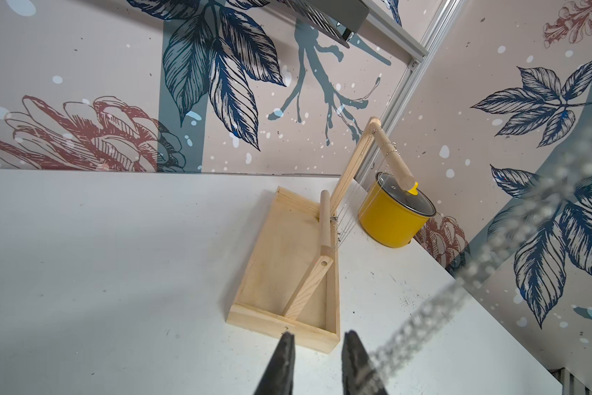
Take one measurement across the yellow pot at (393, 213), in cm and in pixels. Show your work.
True span ≈ 14.7 cm
Edge pixels: (366, 197), (420, 228)
Apparent span = √((420 − 366)² + (228 − 197)²) = 62 px
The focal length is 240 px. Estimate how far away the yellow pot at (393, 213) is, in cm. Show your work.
Depth = focal length × true span ÷ apparent span = 240 × 14.7 ÷ 62 = 56.9 cm
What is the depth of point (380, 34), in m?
0.616
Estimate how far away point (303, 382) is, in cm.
29.7
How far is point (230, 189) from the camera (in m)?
0.524
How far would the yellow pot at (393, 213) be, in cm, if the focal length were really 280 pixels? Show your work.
Depth = focal length × true span ÷ apparent span = 280 × 14.7 ÷ 62 = 66.4 cm
